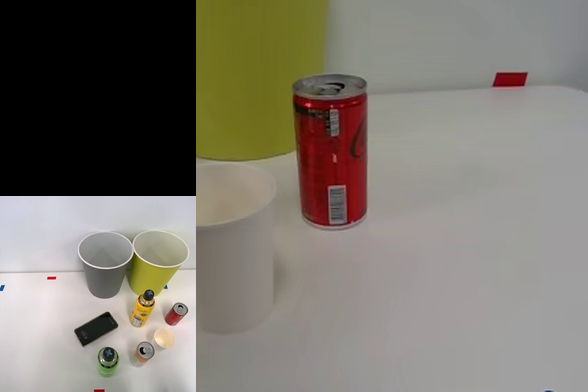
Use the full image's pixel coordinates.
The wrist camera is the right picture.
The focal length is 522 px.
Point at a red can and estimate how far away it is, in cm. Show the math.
Pixel: (331, 150)
Endpoints: (330, 74), (330, 228)
Apparent size = 228 - 74 = 154 px
Real size: about 11.1 cm
Depth = focal length * real size / apparent size = 522 * 11.1 / 154 = 37.6 cm
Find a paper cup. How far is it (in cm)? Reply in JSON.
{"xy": [216, 241], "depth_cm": 26.3}
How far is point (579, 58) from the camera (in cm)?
66.9
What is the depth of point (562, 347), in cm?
29.3
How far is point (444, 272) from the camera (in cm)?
35.3
